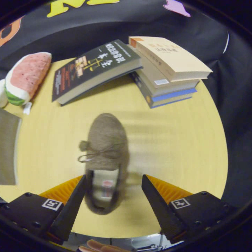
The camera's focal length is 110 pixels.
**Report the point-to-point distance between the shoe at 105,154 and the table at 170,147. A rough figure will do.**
165 mm

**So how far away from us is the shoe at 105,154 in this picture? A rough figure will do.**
177 mm

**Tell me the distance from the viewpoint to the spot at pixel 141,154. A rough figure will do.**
250 mm

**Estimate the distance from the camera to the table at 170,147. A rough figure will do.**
259 mm

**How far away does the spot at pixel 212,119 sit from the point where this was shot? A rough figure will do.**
310 mm

